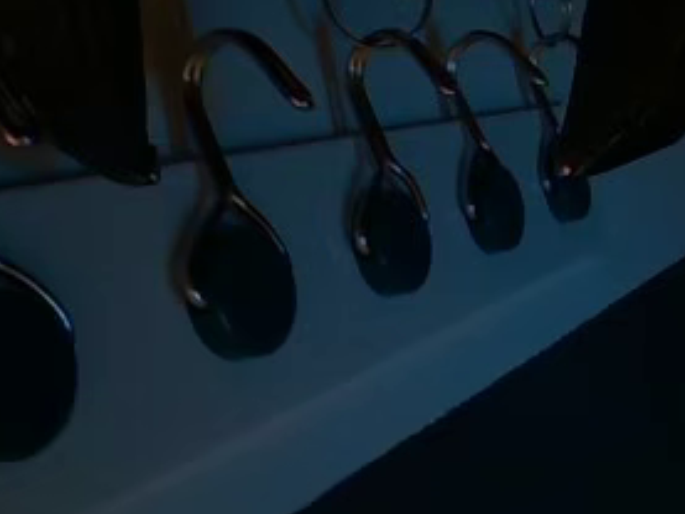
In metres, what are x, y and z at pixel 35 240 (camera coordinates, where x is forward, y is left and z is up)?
(0.108, 0.035, 0.002)

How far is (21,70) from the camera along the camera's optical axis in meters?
0.085

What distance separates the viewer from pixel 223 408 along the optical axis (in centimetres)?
13.3

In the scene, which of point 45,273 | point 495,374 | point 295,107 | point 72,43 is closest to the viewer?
point 72,43

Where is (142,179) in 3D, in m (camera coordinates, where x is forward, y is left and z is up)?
(0.104, 0.022, 0.008)

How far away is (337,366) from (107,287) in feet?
0.165

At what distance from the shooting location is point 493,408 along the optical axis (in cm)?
20.0

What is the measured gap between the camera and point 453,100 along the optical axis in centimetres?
19.7

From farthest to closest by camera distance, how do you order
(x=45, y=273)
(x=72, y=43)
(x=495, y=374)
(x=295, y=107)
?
(x=495, y=374)
(x=295, y=107)
(x=45, y=273)
(x=72, y=43)

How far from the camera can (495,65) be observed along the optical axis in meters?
0.214

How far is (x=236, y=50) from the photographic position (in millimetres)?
145

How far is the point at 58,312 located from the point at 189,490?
3.3 cm

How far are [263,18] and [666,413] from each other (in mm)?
188

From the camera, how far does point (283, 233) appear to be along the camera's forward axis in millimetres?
147

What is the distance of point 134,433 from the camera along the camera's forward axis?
119mm

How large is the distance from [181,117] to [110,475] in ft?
0.162

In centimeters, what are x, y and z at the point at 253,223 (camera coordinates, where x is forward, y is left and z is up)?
(13.6, 1.3, 0.4)

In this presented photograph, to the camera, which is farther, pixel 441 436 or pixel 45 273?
pixel 441 436

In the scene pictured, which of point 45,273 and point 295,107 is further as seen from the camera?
point 295,107

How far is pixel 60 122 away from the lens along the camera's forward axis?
3.59 inches

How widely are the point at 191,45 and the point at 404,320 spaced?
64 millimetres

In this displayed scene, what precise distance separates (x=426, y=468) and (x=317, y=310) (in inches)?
1.65
